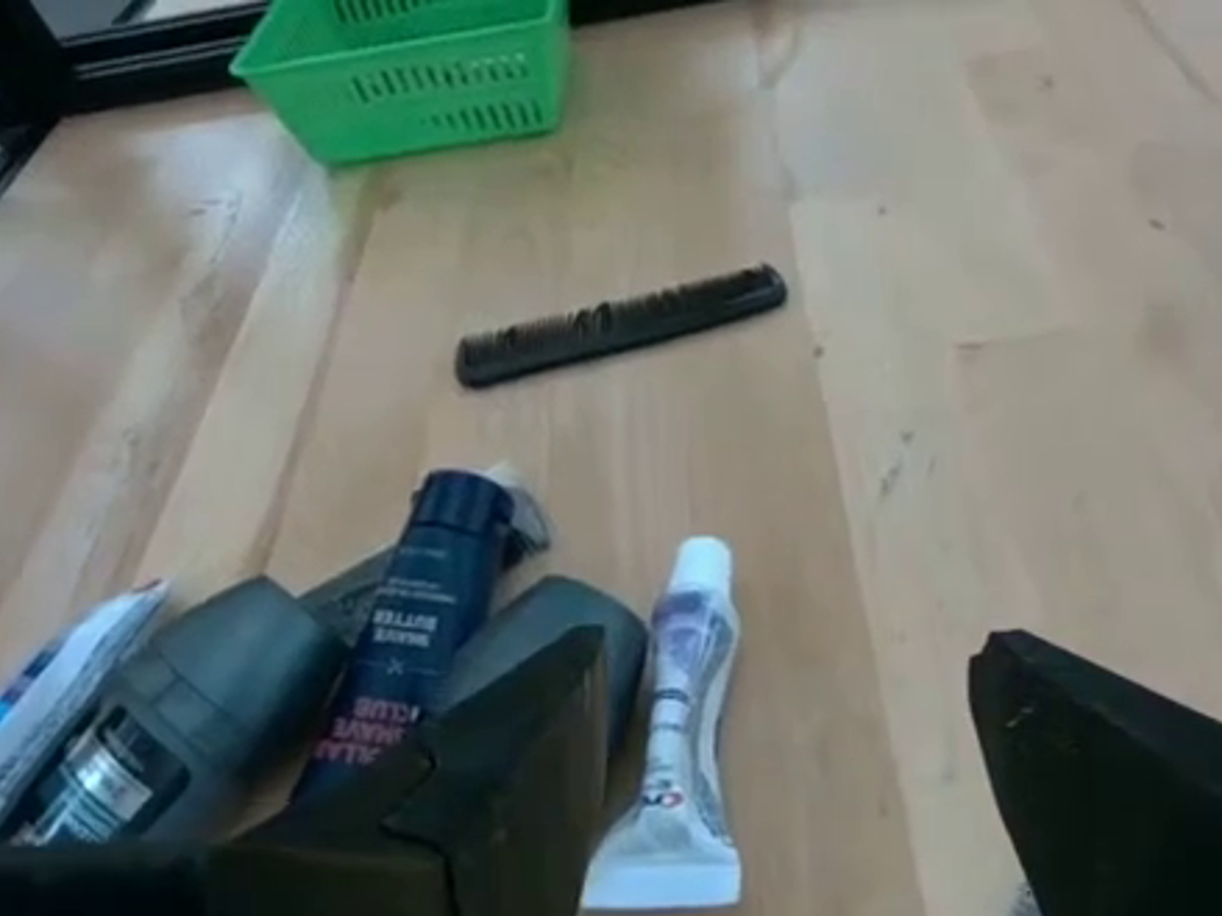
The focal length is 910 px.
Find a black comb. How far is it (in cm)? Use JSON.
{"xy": [624, 324], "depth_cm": 33.7}
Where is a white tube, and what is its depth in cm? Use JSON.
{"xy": [669, 858], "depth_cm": 19.6}
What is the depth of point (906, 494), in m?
0.273
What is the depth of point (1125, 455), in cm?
26.9
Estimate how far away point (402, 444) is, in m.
0.320
